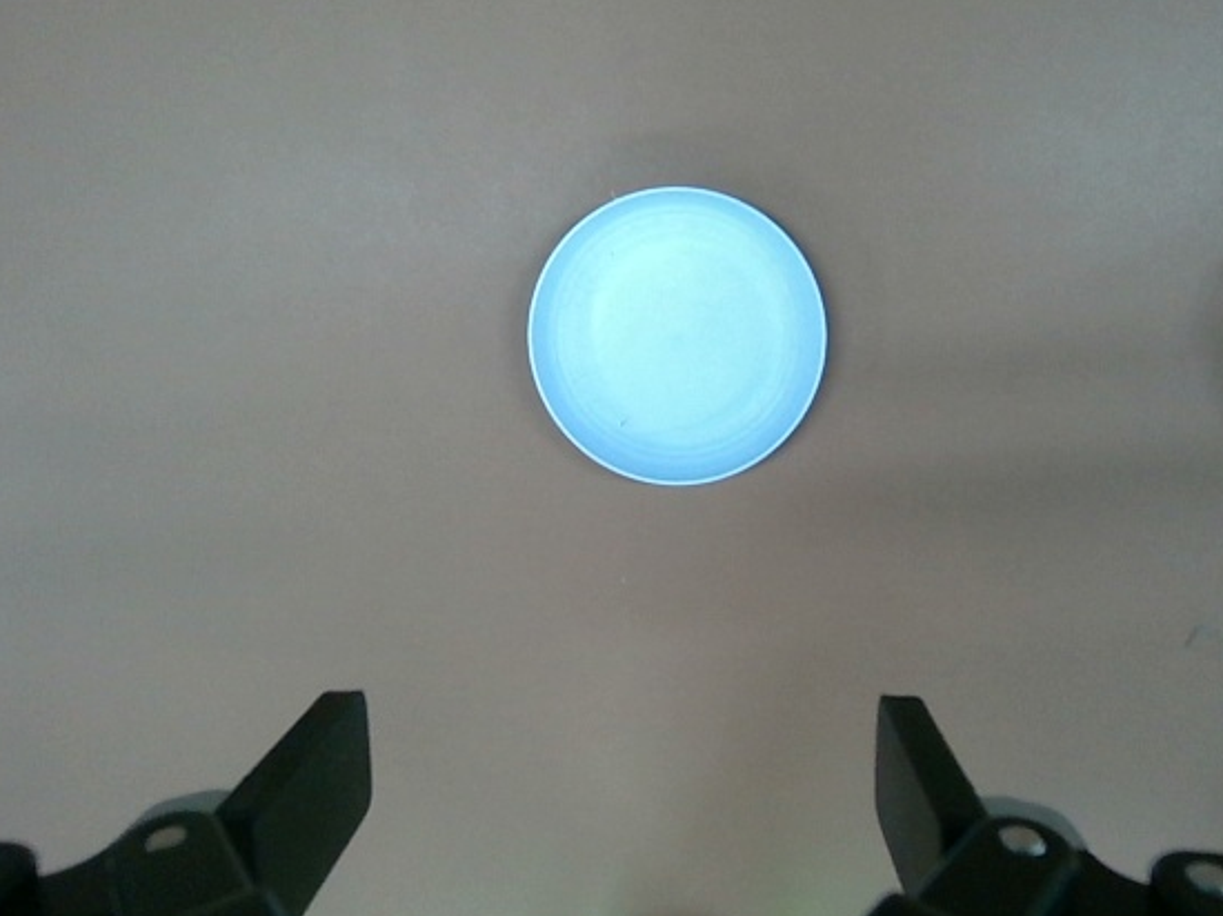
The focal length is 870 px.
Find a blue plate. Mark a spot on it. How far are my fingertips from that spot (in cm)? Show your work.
Where the fingertips would meet: pixel (622, 746), depth ≈ 16.4 cm
Blue plate: pixel (677, 332), depth ≈ 59.1 cm
Forward = object depth - fingertip depth = 59.1 - 16.4 = 42.7 cm
Right of the fingertips ≈ 1.1 cm
Down from the fingertips ≈ -12.3 cm
Distance = sqrt(forward^2 + right^2 + down^2) = sqrt(42.7^2 + 1.1^2 + (-12.3)^2) = 44.4 cm
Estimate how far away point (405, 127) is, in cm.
58.1
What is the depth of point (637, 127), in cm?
57.3
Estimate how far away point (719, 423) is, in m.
0.598
